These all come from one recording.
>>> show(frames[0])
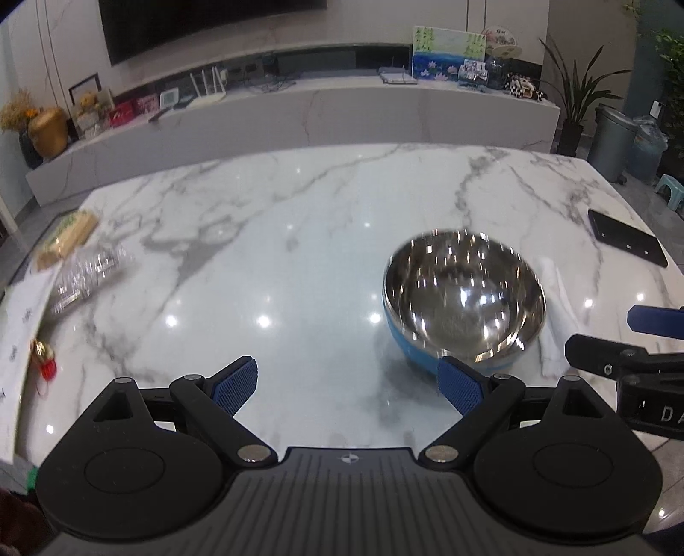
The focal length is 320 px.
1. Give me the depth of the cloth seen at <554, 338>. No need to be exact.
around 26 cm
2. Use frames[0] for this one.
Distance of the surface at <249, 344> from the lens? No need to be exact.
around 28 cm
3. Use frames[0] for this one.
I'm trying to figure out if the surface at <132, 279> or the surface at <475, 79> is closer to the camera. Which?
the surface at <132, 279>
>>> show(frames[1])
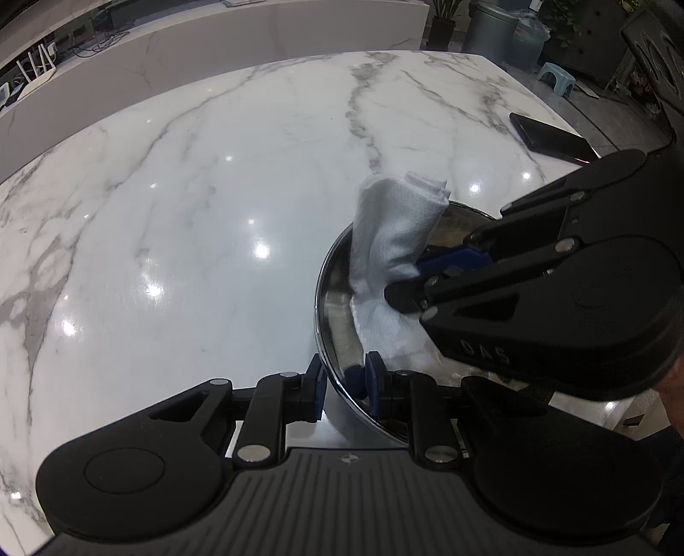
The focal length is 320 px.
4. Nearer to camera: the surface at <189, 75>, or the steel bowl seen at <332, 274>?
the steel bowl seen at <332, 274>
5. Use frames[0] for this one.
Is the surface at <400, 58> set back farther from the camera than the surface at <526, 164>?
yep
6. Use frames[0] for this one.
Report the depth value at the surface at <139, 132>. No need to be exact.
around 128 cm
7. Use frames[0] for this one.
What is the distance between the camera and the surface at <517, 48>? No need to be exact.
around 110 cm
